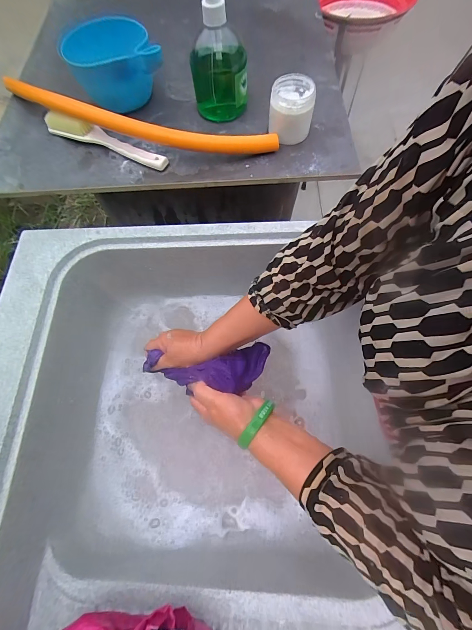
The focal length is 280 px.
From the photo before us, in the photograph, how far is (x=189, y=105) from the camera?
49.6cm

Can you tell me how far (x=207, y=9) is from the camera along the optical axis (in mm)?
368

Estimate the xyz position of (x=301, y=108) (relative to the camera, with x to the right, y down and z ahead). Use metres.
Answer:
(0.093, -0.294, 0.400)

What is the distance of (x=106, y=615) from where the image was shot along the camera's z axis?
0.982 ft

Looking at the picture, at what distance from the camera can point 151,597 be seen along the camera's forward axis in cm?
33.4

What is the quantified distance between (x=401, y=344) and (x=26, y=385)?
42.6cm

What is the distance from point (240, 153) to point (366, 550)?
1.610 feet

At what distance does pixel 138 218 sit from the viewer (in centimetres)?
57.4

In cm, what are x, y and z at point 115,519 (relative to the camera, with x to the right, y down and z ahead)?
(-19.1, 32.5, 44.5)

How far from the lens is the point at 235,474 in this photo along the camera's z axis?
0.469 m

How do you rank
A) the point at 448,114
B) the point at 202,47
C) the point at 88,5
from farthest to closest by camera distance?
1. the point at 88,5
2. the point at 202,47
3. the point at 448,114

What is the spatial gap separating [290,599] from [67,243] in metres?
0.552

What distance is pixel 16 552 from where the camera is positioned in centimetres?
32.6

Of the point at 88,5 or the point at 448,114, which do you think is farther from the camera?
the point at 88,5

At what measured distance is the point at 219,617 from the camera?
0.314m

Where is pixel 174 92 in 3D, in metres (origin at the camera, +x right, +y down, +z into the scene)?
(-0.112, -0.404, 0.509)

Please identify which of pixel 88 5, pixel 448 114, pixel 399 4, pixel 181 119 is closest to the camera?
pixel 448 114

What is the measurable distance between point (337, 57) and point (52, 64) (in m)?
1.032

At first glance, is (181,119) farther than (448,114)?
Yes

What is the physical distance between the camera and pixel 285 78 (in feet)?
1.342

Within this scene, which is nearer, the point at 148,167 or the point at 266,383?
the point at 148,167

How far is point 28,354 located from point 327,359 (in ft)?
1.546

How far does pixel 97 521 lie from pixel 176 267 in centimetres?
42.7
